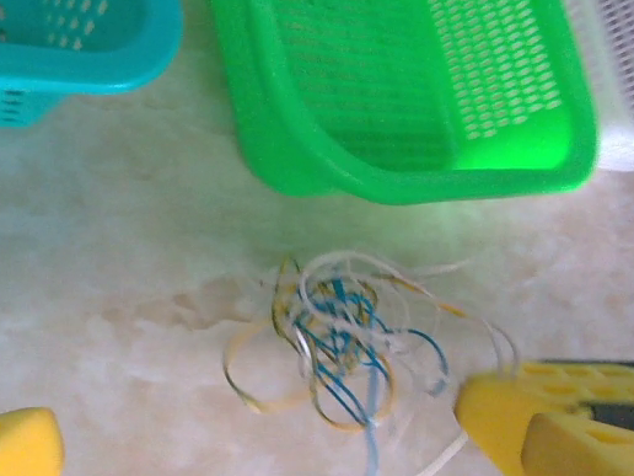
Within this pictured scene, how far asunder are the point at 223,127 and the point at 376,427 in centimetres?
20.6

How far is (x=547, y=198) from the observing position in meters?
0.47

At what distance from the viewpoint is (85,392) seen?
21.2cm

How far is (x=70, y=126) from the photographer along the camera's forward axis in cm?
24.1

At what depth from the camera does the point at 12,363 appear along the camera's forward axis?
20.0 cm

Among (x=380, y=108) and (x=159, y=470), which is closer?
(x=159, y=470)

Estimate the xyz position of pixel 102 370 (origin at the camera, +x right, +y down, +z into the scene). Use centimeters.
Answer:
(-10.1, 6.2, 21.9)

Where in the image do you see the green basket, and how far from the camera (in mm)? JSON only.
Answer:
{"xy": [396, 83], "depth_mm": 385}

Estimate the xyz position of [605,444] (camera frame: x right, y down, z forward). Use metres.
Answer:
(0.046, 0.033, 0.078)

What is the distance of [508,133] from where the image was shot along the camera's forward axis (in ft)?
1.24

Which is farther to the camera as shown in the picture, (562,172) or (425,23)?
(425,23)

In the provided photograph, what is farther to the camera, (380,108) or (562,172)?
(380,108)

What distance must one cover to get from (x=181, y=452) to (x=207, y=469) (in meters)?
0.02

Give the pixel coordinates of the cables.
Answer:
(344, 336)

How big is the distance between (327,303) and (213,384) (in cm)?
8.5

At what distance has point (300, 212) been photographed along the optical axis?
0.31 m

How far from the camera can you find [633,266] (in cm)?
53.2

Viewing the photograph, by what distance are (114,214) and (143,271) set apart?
32 millimetres

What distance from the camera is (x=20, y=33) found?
23.6 cm
